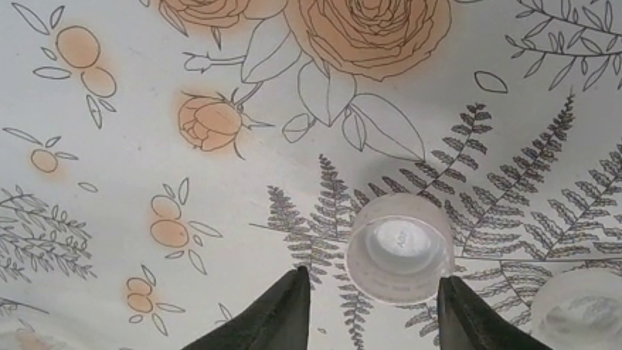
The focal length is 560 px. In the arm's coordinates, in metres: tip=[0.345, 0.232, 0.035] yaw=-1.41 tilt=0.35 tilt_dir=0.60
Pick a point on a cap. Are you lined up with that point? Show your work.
Cap: pixel (400, 247)
Spot straight below the gripper: (379, 260)
Error right in the picture ≈ 0.005 m
Error up in the picture ≈ 0.002 m
Picture right, in the arm's axes = (cos(yaw), sin(yaw)) = (cos(-1.41), sin(-1.41)) = (0.160, -0.987)
Picture up, in the arm's axes = (-sin(yaw), cos(yaw)) = (0.987, 0.160)
Move = error right · picture right + error up · picture up = 0.005 · (0.160, -0.987) + 0.002 · (0.987, 0.160) = (0.003, -0.005) m
New position = tip + move = (0.345, 0.232) + (0.003, -0.005) = (0.348, 0.227) m
Length of the move = √(0.003² + (-0.005)²) = 0.006 m
Lined up (within 0.02 m)? 0.006 < 0.02, so yes
